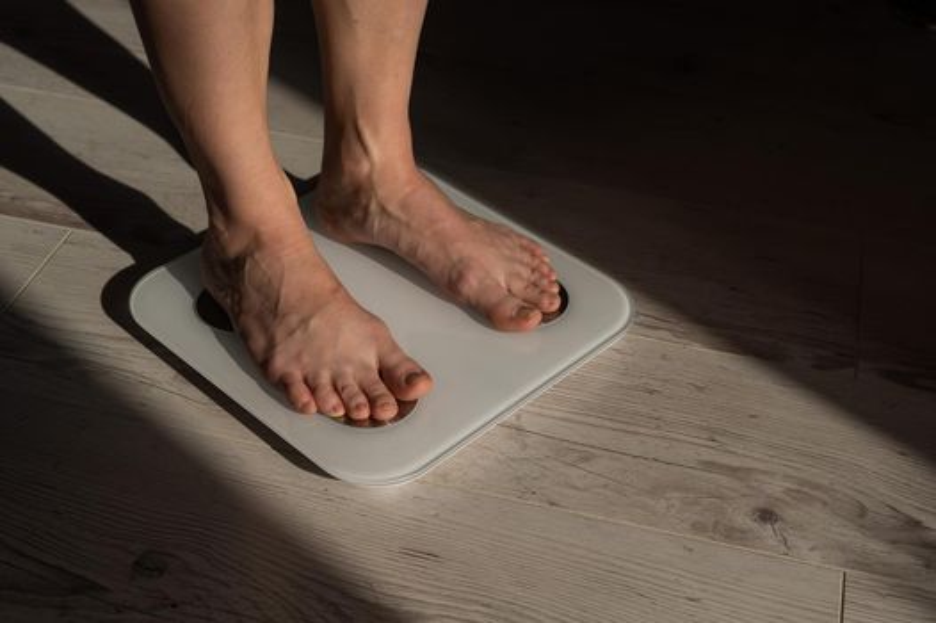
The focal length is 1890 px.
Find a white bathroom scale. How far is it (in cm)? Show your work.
Location: (419, 328)
Edge pixels: (152, 335), (625, 328)
Size in pixels = √((625 - 152)² + (335 - 328)²) = 473 px
Physical size ≈ 36.0 cm
Distance = focal length · physical size / size in pixels = 1890 · 36.0 / 473 = 143.8 cm
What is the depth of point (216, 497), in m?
1.343
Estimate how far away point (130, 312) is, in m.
1.478
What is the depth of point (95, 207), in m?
1.600
